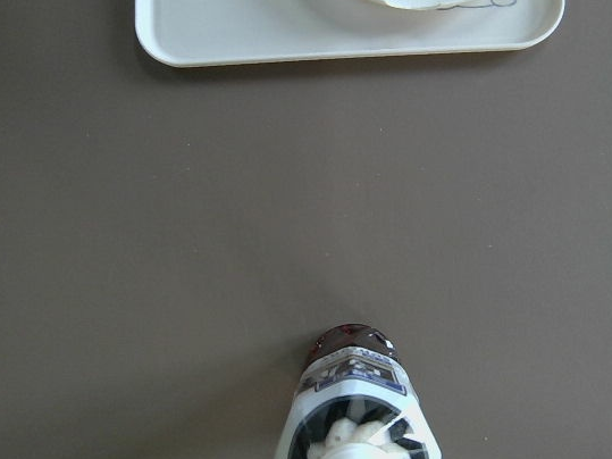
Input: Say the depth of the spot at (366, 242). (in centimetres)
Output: 37.0 centimeters
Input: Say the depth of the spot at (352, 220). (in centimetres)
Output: 37.2 centimeters
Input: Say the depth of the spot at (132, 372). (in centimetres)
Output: 37.7 centimeters
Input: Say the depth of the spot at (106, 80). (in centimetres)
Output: 39.5 centimeters
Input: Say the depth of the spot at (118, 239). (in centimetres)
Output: 38.5 centimeters
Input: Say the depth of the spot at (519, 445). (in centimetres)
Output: 35.2 centimeters
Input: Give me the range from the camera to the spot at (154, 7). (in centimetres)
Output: 39.3 centimeters
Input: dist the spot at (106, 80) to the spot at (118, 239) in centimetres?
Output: 12.0 centimeters
